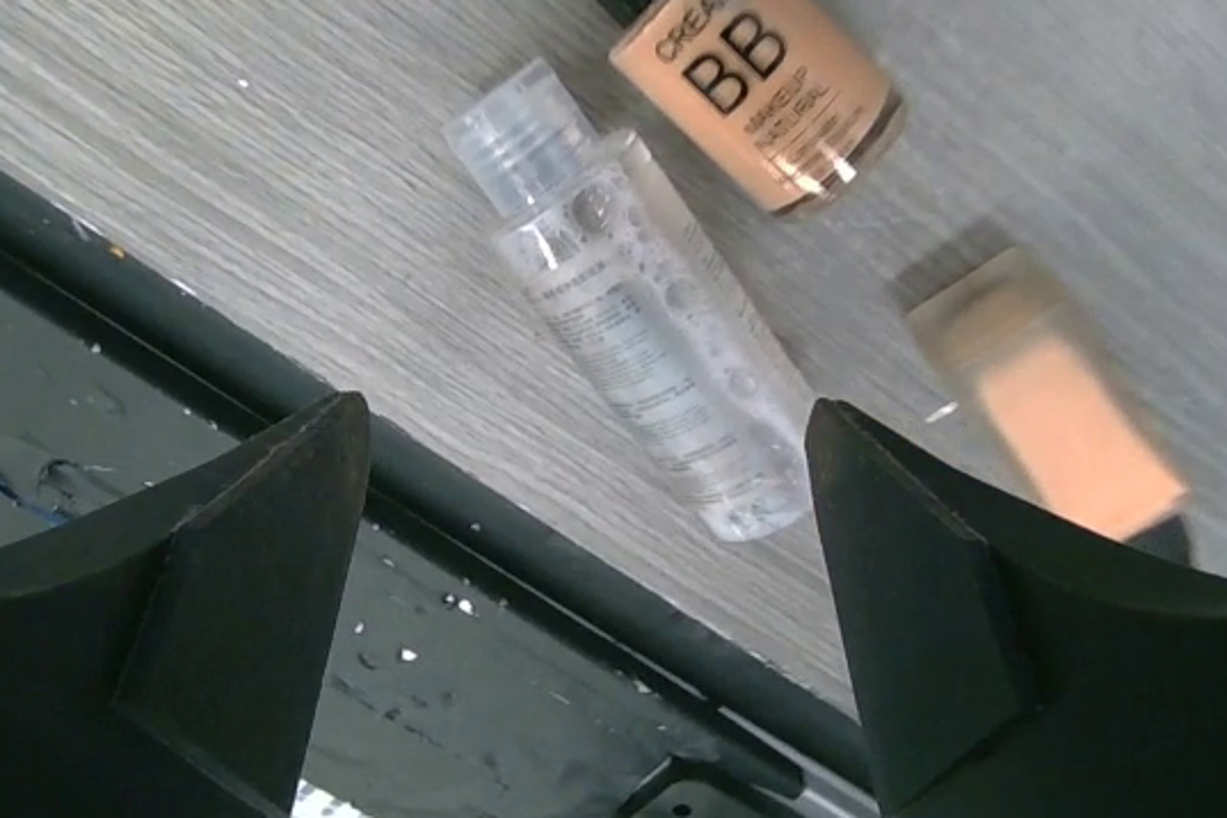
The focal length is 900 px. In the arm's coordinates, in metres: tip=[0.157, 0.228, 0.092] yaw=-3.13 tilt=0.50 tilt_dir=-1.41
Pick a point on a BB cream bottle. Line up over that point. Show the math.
BB cream bottle: pixel (748, 69)
Where the gripper would land: (604, 321)
Error right in the picture ~ 0.027 m
Error up in the picture ~ 0.052 m
Picture right, in the arm's axes = (cos(yaw), sin(yaw)) = (cos(-3.13), sin(-3.13)) = (-1.000, -0.012)
Picture up, in the arm's axes = (-sin(yaw), cos(yaw)) = (0.012, -1.000)
Move = error right * picture right + error up * picture up = 0.027 * (-1.000, -0.012) + 0.052 * (0.012, -1.000) = (-0.026, -0.052) m
Goal = tip + move = (0.157, 0.228) + (-0.026, -0.052) = (0.131, 0.176) m
Distance to move = sqrt((-0.026)**2 + (-0.052)**2) = 0.058 m
Lined up to begin with (within 0.02 m)? 0.058 >= 0.02, so no
